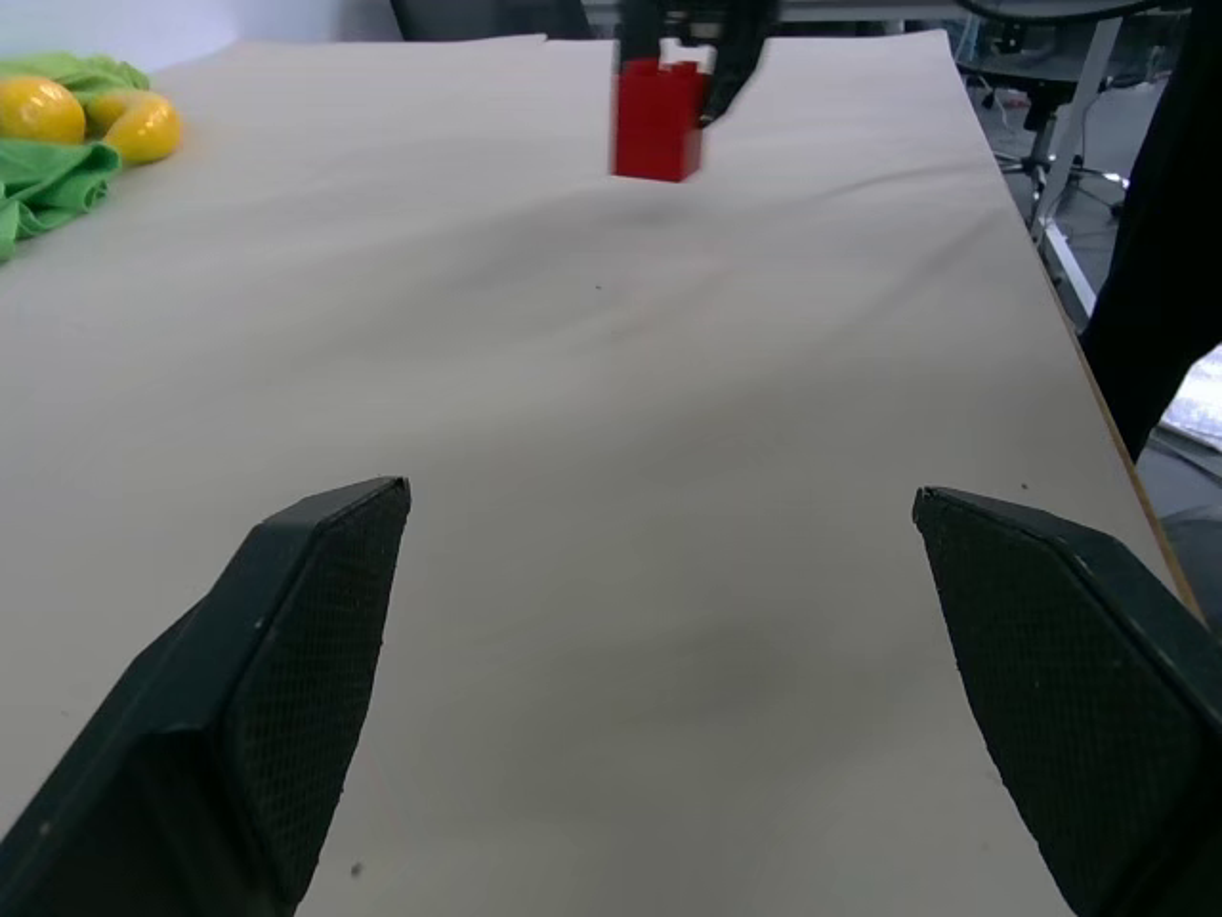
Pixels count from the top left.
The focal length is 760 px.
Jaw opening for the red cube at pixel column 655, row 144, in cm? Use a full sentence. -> A gripper closing on the red cube at pixel column 655, row 144 needs an opening of about 3.0 cm.
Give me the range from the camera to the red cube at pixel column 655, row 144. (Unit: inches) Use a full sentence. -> The red cube at pixel column 655, row 144 lies at roughly 11.0 in from the camera.
